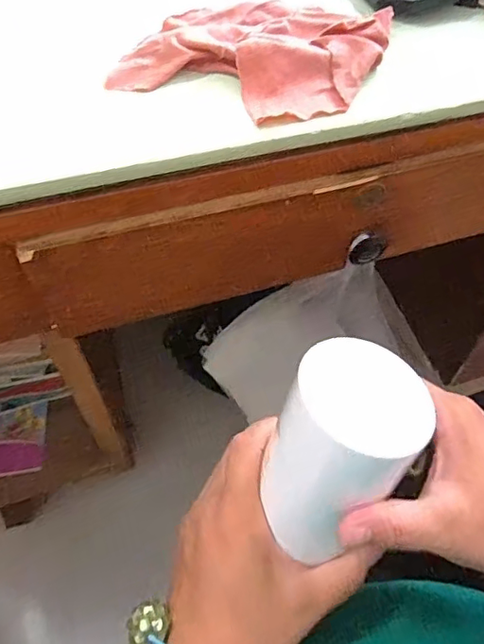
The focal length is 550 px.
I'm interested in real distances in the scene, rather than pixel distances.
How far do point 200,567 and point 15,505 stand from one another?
76.1 cm

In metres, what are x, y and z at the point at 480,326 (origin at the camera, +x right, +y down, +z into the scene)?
(0.353, 0.003, 0.796)

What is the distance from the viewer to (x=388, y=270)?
93.9 cm

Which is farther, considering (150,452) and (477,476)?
(150,452)

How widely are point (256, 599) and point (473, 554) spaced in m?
0.113

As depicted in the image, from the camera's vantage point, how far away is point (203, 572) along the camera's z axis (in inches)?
12.55

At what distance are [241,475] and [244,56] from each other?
10.37 inches

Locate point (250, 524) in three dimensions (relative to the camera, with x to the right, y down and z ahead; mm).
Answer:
(6, 106, 314)

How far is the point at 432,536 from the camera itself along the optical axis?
28.1cm

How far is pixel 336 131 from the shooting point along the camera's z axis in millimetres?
347

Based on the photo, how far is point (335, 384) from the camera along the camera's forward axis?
0.272 meters

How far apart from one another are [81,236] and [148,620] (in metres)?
0.228

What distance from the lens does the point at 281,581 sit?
12.35 inches

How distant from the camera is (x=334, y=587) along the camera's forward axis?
31.7cm

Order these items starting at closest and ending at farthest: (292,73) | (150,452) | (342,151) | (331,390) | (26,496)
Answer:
(331,390) → (292,73) → (342,151) → (26,496) → (150,452)

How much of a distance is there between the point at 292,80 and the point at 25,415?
0.700 m

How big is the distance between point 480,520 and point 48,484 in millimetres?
876

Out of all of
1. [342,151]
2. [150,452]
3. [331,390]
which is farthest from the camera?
[150,452]

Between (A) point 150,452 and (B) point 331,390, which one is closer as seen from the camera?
(B) point 331,390

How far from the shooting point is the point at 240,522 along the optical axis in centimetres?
31.4

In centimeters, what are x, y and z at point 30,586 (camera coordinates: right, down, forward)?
(-34.3, 42.4, 99.8)

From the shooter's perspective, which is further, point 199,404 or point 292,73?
point 199,404

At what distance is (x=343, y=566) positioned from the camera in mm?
319
